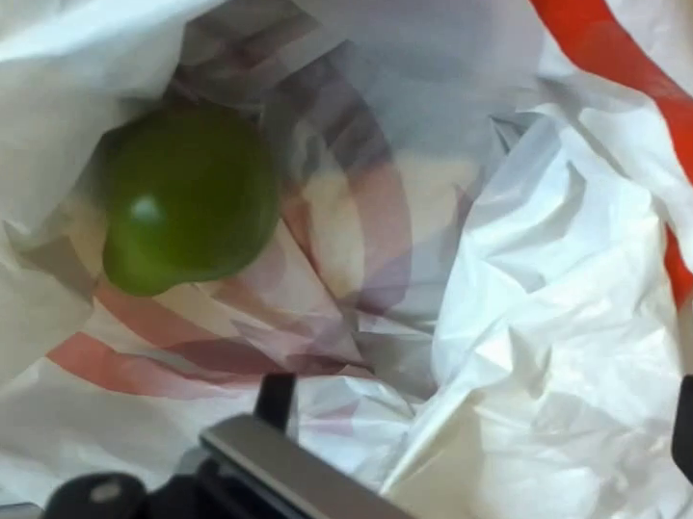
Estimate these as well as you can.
Find the plastic bag. Give the pixel, then the depth in centimeters.

column 555, row 275, 27 cm

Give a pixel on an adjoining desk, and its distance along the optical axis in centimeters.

not in the image

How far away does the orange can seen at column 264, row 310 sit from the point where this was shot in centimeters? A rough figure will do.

not in this picture

